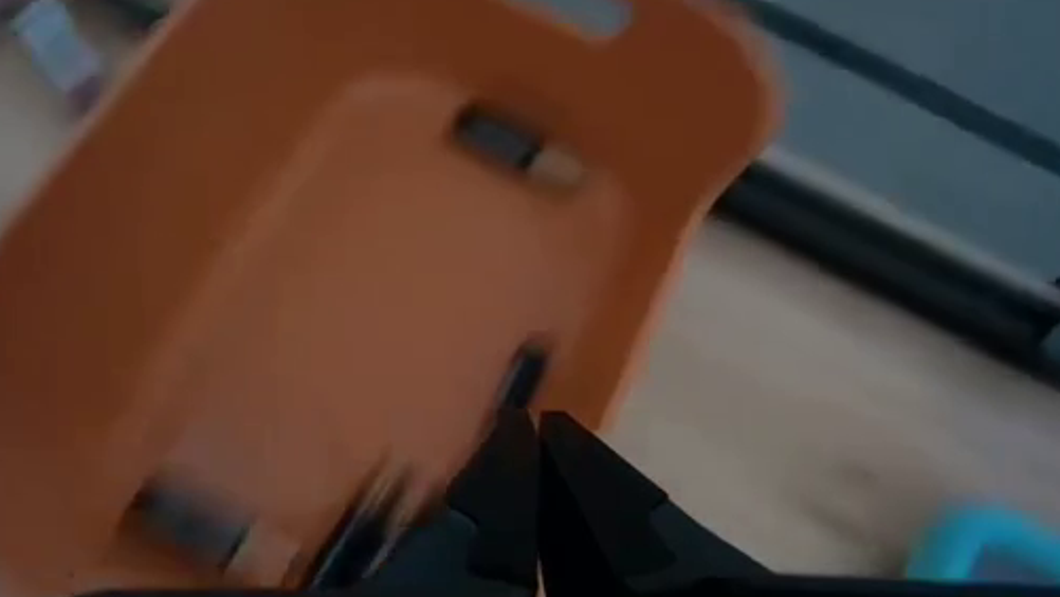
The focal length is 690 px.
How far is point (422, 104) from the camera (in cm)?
24.9
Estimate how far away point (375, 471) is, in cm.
21.4
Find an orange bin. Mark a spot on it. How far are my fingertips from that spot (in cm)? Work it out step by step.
Where the fingertips would meet: pixel (516, 435), depth ~ 10.9 cm
Orange bin: pixel (238, 322), depth ~ 22.2 cm
Ahead = object depth - fingertip depth = 22.2 - 10.9 = 11.3 cm
Right of the fingertips ~ -7.9 cm
Down from the fingertips ~ -1.7 cm
Total distance = sqrt(ahead**2 + right**2 + down**2) = sqrt(11.3**2 + (-7.9)**2 + (-1.7)**2) = 13.9 cm
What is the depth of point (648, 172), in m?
0.22
